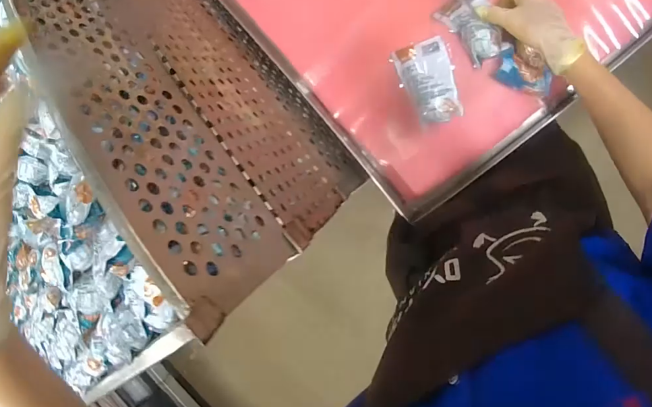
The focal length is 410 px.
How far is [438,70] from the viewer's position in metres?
0.522

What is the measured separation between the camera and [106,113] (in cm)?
32.4

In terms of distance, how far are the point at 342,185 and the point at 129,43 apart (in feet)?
1.142

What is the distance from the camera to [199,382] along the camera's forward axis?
2233 millimetres

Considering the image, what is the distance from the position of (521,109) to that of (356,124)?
0.265 meters

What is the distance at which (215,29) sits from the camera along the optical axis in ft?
1.881

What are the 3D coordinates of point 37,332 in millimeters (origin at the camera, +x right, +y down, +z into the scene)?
(-469, 208, 512)

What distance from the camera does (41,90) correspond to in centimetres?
28.2

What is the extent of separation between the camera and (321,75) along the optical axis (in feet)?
2.106

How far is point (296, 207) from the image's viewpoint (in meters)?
0.465

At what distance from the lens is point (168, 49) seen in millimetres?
444

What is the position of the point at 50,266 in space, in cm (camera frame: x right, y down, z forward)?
(-31.4, 7.1, 38.2)

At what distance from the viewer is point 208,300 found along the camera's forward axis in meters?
0.299

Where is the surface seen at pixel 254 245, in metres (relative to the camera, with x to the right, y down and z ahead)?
(-0.066, 0.039, 0.373)
